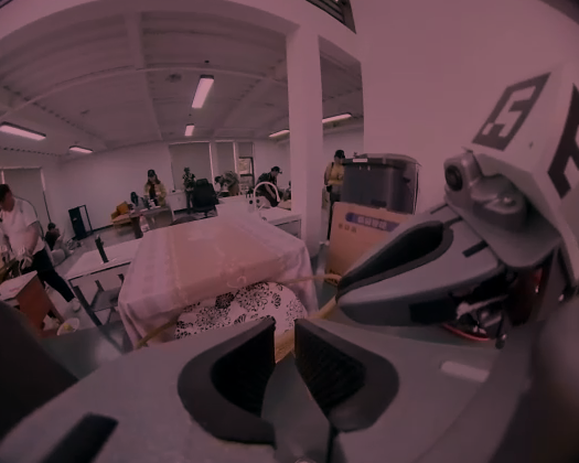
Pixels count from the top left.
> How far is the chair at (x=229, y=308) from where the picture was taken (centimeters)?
53.8 centimetres
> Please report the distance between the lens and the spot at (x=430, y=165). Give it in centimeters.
128.3 centimetres
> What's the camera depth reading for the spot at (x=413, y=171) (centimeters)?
105.8 centimetres
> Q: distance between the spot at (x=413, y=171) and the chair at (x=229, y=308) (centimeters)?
144.7 centimetres
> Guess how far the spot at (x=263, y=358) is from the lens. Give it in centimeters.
7.7 centimetres
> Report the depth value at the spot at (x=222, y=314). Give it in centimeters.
50.7 centimetres
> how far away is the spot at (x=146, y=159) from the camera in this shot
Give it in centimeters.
387.8 centimetres
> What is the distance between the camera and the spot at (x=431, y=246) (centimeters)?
10.7 centimetres
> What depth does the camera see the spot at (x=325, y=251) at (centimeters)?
190.2 centimetres
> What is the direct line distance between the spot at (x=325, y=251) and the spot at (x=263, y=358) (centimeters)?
188.4 centimetres
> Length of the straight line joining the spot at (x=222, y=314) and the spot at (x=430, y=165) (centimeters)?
199.7 centimetres
